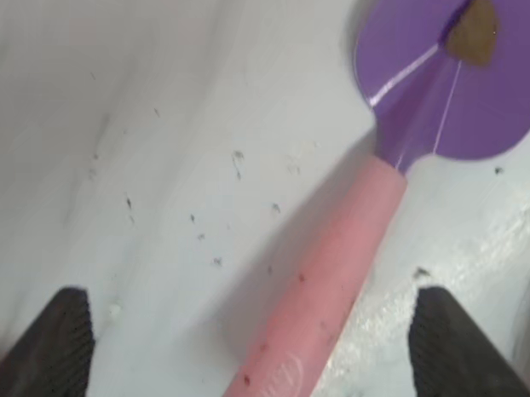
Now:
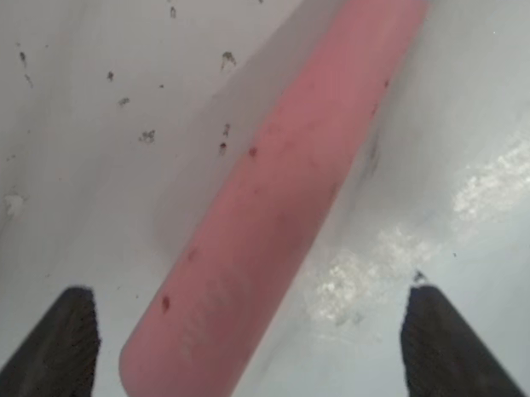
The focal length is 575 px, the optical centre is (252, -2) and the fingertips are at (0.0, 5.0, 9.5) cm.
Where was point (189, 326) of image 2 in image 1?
[265, 395]
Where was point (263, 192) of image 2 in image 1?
[310, 305]
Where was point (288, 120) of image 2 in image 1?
[324, 257]
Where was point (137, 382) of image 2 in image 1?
out of view
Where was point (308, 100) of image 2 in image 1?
[337, 244]
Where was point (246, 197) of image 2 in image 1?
[299, 308]
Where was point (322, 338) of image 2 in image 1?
out of view
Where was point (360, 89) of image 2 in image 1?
[367, 236]
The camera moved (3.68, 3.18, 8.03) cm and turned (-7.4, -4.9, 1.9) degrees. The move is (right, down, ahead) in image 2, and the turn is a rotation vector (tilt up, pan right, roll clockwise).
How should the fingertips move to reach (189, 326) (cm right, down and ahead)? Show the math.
Match in image 1: (265, 395)
Lens distortion: small
With the camera's turn undone = (265, 395) rotated by (7.4, 4.9, -1.9) degrees = (323, 294)
Disparity in x = 323 - 189 = 134 px
Pixels from centre = 323 - 252 = 71 px
Depth = (focal length * move right - pixels from centre * move ahead) / disparity = (575 * 3.68 - 71 * 8.03) / 134 = (2116 - 570.13) / 134 = 1545.87 / 134 = 11.5 cm
Right of the camera ≈ -1.3 cm
Down from the camera ≈ 6.1 cm
Offset = (right, down, depth) - fingertips = (-1.3, 6.1, 11.5) - (0.0, 5.0, 9.5) = (-1.3, 1.1, 2.0) cm
Between the fingers? no
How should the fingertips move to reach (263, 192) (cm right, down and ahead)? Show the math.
Match in image 1: (310, 305)
Lens distortion: small
With the camera's turn undone = (310, 305) rotated by (7.4, 4.9, -1.9) degrees = (364, 216)
Disparity in x = 364 - 263 = 101 px
Pixels from centre = 364 - 252 = 112 px
Depth = (focal length * move right - pixels from centre * move ahead) / disparity = (575 * 3.68 - 112 * 8.03) / 101 = (2116 - 899.36) / 101 = 1216.64 / 101 = 12.0 cm
Right of the camera ≈ 0.2 cm
Down from the camera ≈ 3.8 cm
Offset = (right, down, depth) - fingertips = (0.2, 3.8, 12.0) - (0.0, 5.0, 9.5) = (0.2, -1.2, 2.5) cm
Between the fingers? no
